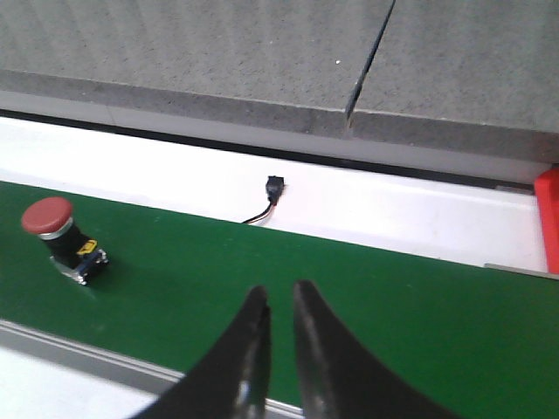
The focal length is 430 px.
Q: How much does the wrist need to advance for the fingertips to be even with the red button at 47,214?
A: approximately 21.1 centimeters
Q: How much do the fingers need to go left or right to get in line with the red button at 47,214?
A: 18.2 centimeters left
